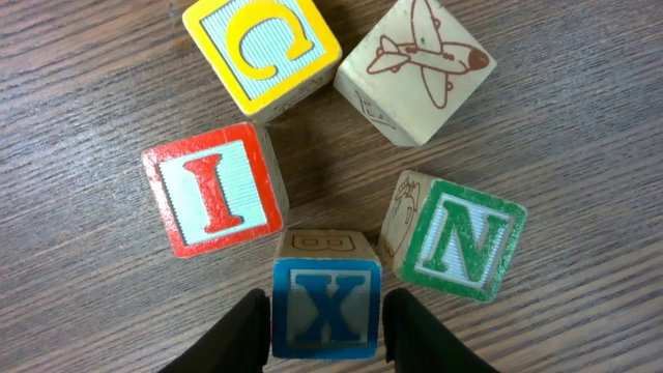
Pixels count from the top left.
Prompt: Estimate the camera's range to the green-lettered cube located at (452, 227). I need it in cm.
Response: 9.2cm

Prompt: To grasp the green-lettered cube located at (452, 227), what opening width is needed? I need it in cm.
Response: 4.0cm

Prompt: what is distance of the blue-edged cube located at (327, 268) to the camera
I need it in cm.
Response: 8.9cm

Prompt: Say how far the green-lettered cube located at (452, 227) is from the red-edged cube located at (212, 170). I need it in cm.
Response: 6.5cm

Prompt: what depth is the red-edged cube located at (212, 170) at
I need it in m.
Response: 0.085m

